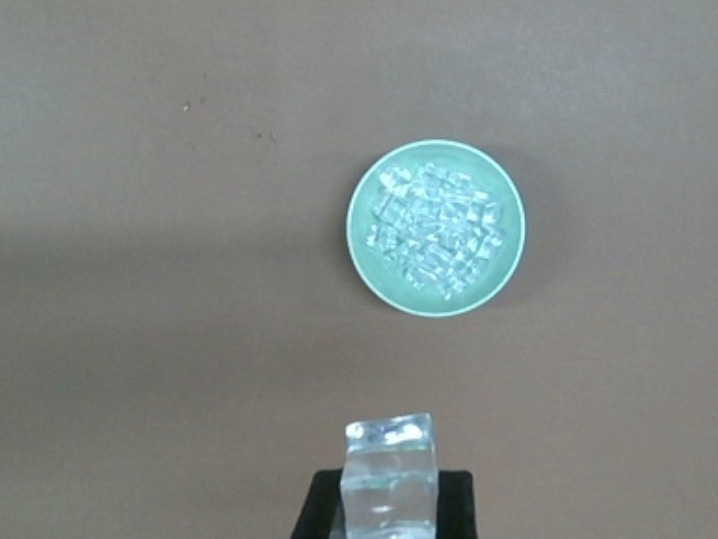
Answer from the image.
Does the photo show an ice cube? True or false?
True.

